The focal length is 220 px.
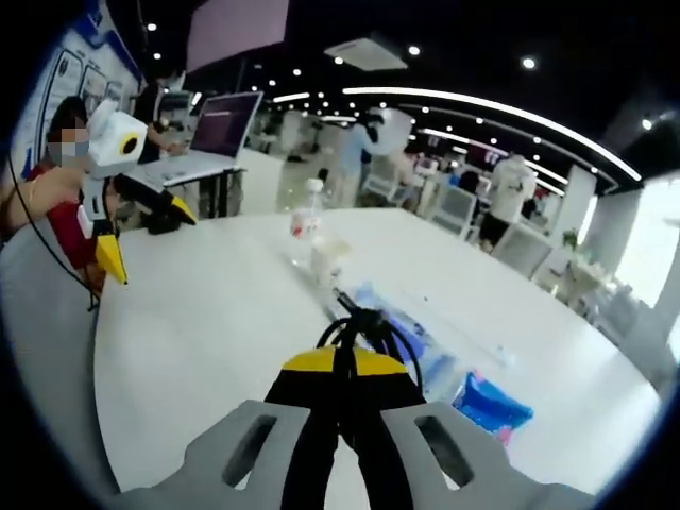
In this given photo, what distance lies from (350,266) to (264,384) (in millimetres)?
327

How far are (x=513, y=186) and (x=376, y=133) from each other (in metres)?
2.110

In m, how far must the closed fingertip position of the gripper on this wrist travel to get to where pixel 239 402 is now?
0.174

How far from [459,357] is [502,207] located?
7.443 ft

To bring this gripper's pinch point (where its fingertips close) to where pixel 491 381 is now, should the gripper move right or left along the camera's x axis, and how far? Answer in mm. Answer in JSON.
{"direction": "right", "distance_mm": 224}

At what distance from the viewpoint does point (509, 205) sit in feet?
6.051

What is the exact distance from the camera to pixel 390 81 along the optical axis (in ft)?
11.479

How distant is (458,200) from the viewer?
205.1 cm

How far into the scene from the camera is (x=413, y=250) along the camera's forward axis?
67.0 centimetres

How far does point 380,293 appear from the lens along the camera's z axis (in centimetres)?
43.1

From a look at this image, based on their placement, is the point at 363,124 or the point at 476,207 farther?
the point at 363,124

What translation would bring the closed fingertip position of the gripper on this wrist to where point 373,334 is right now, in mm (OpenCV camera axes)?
(7, -1, 11)

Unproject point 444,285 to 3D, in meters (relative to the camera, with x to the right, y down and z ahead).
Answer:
(0.245, 0.085, 0.511)

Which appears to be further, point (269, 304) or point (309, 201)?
point (309, 201)

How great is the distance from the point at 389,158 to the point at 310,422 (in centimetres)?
304.4

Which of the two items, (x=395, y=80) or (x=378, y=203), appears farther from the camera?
(x=395, y=80)

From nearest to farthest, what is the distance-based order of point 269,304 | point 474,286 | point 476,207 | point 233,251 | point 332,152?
point 269,304
point 233,251
point 474,286
point 476,207
point 332,152

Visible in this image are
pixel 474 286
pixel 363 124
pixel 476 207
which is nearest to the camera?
pixel 474 286

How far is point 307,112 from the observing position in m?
4.454

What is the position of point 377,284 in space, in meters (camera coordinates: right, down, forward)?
(0.068, 0.069, 0.459)

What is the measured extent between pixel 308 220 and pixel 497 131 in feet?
18.581

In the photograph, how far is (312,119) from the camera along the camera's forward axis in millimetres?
4567

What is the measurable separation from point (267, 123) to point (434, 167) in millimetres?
3643

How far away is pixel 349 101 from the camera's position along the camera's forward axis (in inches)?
175.03

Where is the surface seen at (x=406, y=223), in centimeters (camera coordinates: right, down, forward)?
(26.1, -11.4, 92.4)

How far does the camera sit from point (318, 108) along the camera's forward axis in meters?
4.465

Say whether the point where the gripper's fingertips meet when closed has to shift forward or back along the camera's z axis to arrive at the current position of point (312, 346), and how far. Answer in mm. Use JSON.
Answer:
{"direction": "forward", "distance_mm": 156}
